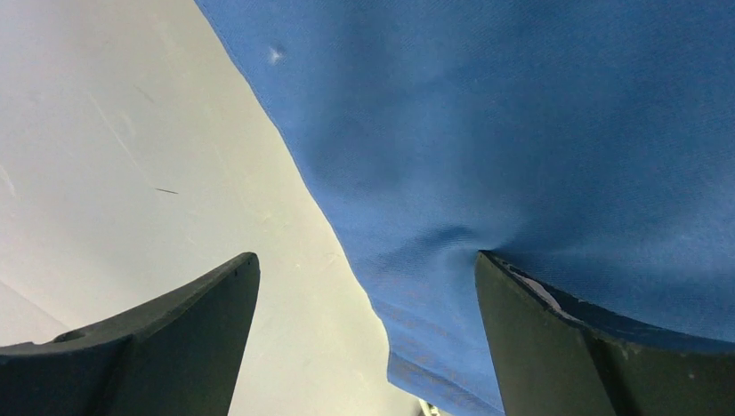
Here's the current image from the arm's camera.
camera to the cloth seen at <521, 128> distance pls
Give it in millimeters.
I'd estimate 96 mm.

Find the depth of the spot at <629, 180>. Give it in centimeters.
I'd estimate 8.9 cm.

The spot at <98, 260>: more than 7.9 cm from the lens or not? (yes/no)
Yes.

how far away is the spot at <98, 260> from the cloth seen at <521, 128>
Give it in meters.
Just about 0.185 m.

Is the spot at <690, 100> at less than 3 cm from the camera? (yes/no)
No.

